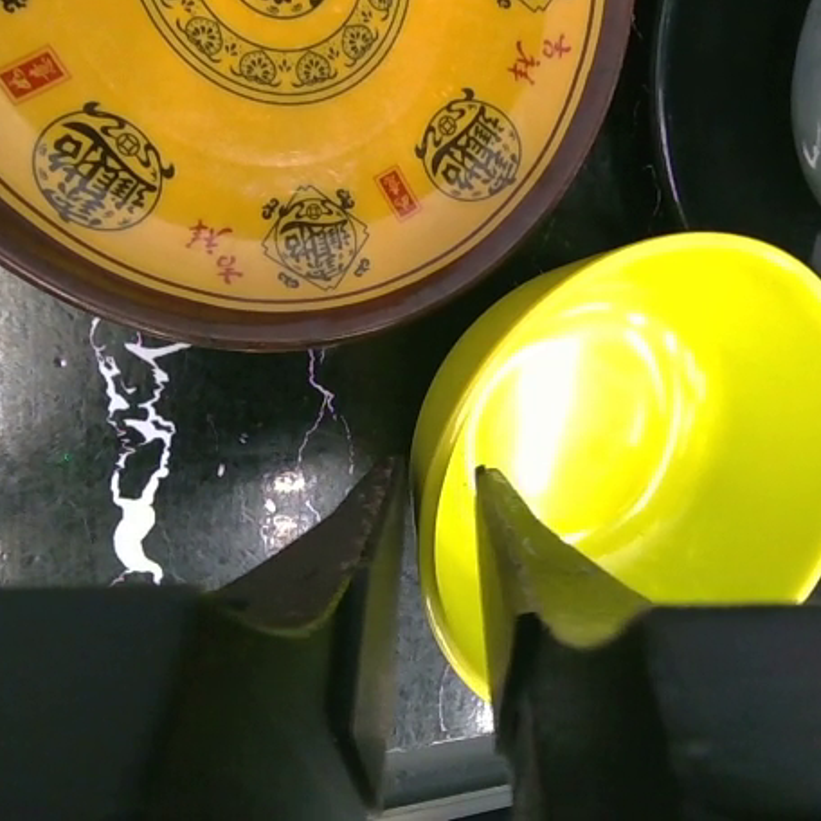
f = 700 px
Q: With x growing to the right, is centre_x minus the round yellow patterned plate at x=256, y=153's x less than zero?
A: no
Q: Once the photo is flipped left to right, which side of the frame holds the small yellow plastic-looking bowl at x=663, y=393, left or right?
A: left
Q: Where should a robot be, left or right of the round yellow patterned plate at x=256, y=153, to pull it away from the side edge of the picture it's nearest?
A: right
